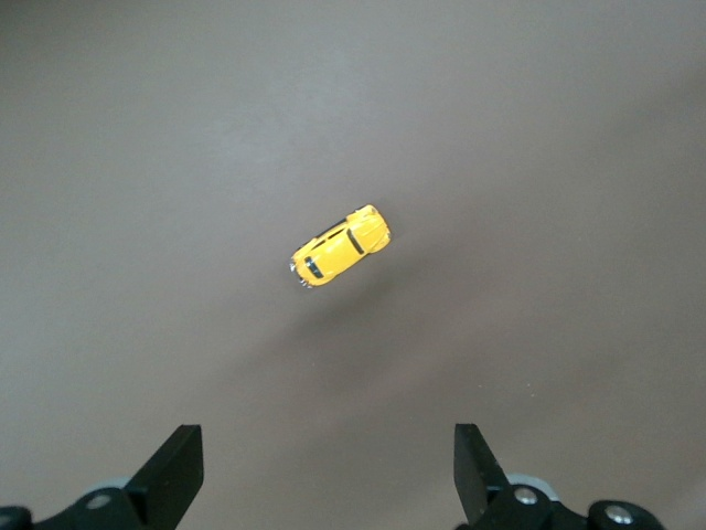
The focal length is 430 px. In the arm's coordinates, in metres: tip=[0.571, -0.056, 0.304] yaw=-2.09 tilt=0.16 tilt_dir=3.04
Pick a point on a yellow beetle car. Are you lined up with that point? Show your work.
Yellow beetle car: at (361, 234)
Spot straight below the gripper: (328, 267)
Offset right in the picture ~ 0.034 m
Offset up in the picture ~ 0.032 m
Picture right, in the arm's axes = (cos(yaw), sin(yaw)) = (cos(-2.09), sin(-2.09)) = (-0.496, -0.868)
Picture up, in the arm's axes = (-sin(yaw), cos(yaw)) = (0.868, -0.496)
Move = offset right * picture right + offset up * picture up = 0.034 * (-0.496, -0.868) + 0.032 * (0.868, -0.496) = (0.011, -0.045) m
New position = tip + move = (0.571, -0.056) + (0.011, -0.045) = (0.582, -0.101) m
Distance to move = sqrt(0.011**2 + (-0.045)**2) = 0.046 m
Lined up (within 0.02 m)? 0.046 >= 0.02, so no
